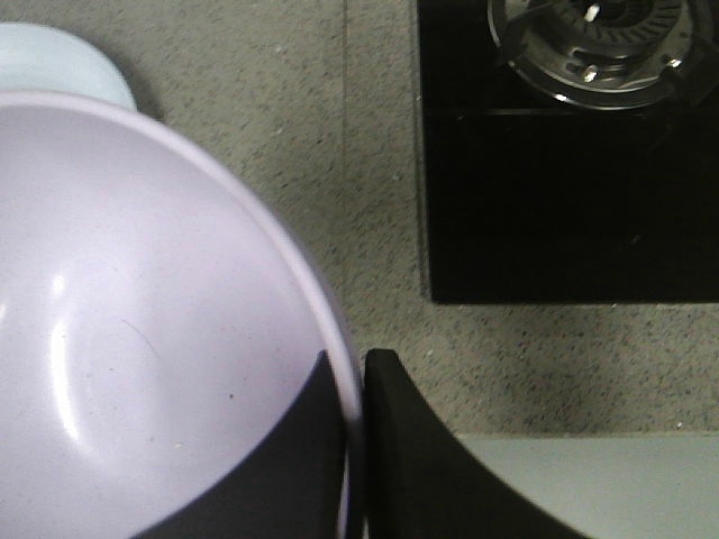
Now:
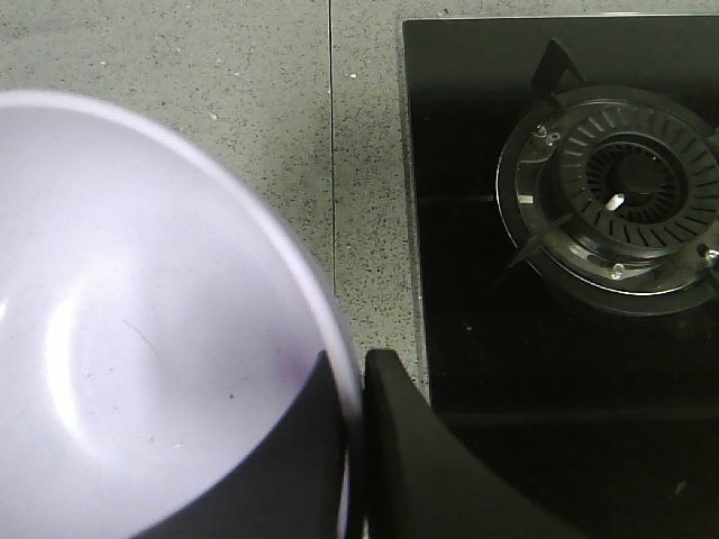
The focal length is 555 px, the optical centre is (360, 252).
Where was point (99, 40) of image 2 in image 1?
out of view
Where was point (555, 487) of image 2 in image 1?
[529, 237]
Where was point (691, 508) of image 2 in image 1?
[647, 255]
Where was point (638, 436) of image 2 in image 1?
[603, 201]
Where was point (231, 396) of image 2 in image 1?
moved
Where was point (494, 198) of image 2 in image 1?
[486, 20]
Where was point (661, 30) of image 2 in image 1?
out of view
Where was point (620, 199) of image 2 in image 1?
[595, 9]
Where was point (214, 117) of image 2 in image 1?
out of view
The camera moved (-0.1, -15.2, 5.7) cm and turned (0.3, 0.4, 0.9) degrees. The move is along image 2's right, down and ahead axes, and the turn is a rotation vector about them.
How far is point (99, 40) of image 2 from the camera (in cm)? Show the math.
Match in image 1: out of view, so can't triangulate
Estimated depth ≈ 46.5 cm
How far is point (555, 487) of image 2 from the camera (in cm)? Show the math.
Match in image 1: (529, 237)
Lens distortion: small
With the camera's turn undone = (529, 237) rotated by (-0.3, -0.4, -0.9) degrees = (525, 237)
Parallax in y = 237 − 487 = -250 px
Pixels from centre = 237 − 252 = -15 px
Depth = (focal length × move down − pixels from centre × move ahead) / parallax = (555 × (-15.2) − (-15) × 5.7) / (-250) = (-8436 − (-85.5)) / (-250) = -8350.5 / (-250) = 33.4 cm
